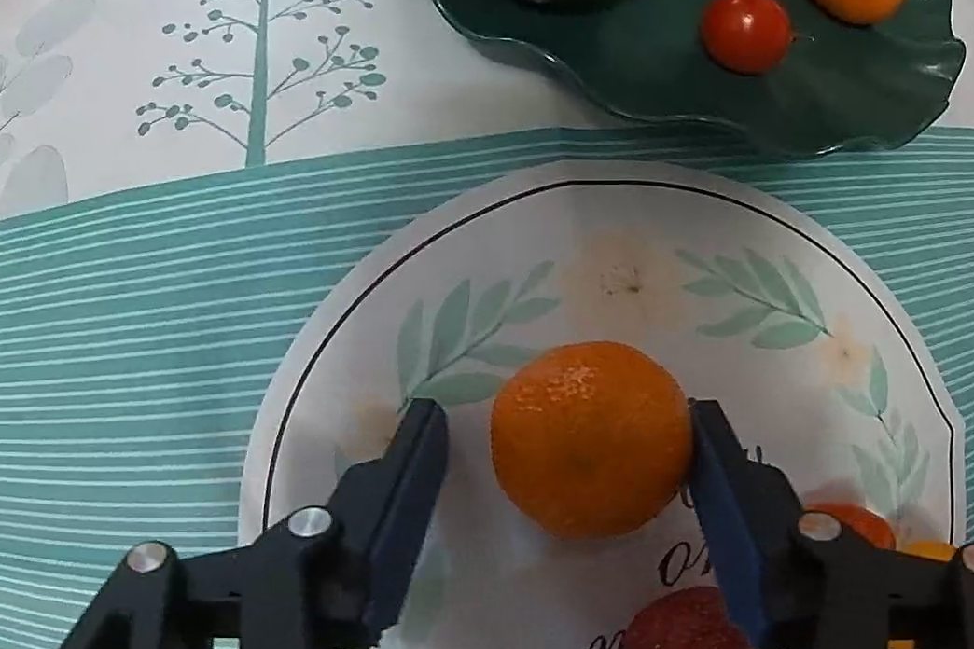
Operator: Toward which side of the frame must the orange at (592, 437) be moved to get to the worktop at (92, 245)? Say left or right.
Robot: left
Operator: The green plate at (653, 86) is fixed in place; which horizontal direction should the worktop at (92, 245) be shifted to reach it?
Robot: right
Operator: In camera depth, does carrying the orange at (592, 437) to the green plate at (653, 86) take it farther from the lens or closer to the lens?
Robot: farther
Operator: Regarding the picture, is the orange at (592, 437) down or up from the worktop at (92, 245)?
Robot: down
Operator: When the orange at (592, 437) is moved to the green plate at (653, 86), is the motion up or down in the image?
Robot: up
